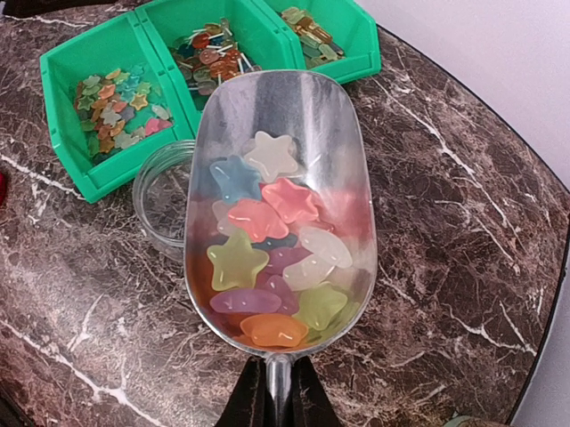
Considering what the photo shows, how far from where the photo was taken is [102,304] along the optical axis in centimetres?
25.2

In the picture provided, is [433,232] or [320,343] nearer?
[320,343]

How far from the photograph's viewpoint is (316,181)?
13.3 centimetres

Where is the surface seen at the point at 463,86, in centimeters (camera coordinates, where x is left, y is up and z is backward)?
(-30.7, 20.9, -40.7)

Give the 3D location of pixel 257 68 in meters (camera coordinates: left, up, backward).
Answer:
(0.022, 0.168, -0.327)

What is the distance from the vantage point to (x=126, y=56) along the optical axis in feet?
1.008

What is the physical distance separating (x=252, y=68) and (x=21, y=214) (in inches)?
12.55

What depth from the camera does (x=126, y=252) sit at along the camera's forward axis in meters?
0.270

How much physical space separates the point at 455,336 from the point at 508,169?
0.260 m

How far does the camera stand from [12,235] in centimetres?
25.6

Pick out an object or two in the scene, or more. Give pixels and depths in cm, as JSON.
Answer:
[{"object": "metal scoop", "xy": [281, 115], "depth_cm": 13.3}, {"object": "jar", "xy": [163, 198], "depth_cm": 29.0}]

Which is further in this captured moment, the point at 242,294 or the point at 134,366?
the point at 134,366

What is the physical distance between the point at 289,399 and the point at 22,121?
1.461 feet

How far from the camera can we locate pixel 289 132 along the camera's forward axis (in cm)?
13.5

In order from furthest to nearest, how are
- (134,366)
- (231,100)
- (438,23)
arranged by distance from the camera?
(438,23)
(134,366)
(231,100)

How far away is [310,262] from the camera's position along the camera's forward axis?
11.3cm

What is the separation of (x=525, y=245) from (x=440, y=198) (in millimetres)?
164

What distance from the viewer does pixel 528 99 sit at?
1.134 feet
